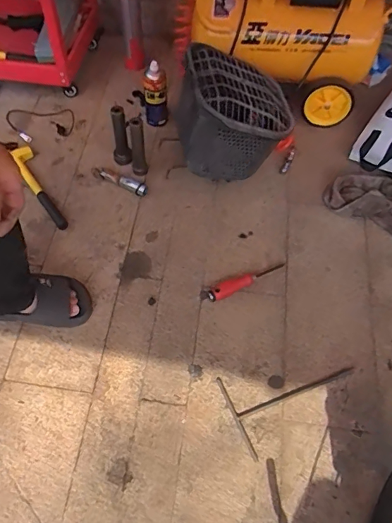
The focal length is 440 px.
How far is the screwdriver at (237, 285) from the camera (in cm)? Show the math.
Edge pixels: (207, 300), (281, 263)
Physical size across the view: about 20.0 cm
Apparent size = sqrt((281 - 207)^2 + (300 - 263)^2) = 83 px
Depth = focal length * physical size / apparent size = 440 * 20.0 / 83 = 106.0 cm
